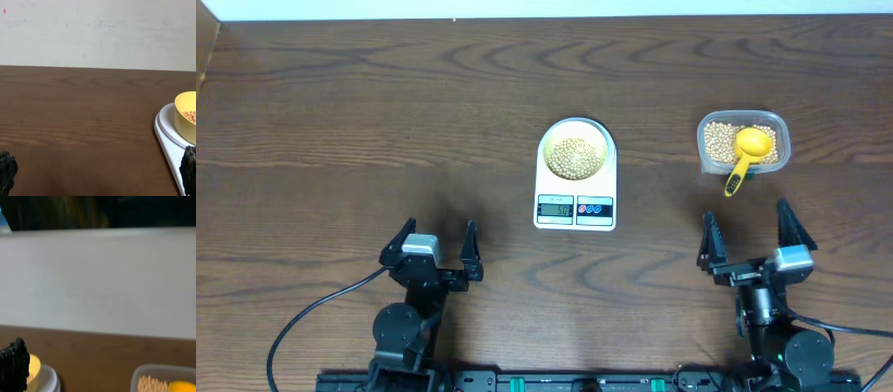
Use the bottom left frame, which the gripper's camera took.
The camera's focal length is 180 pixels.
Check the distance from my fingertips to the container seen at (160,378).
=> 30.6 cm
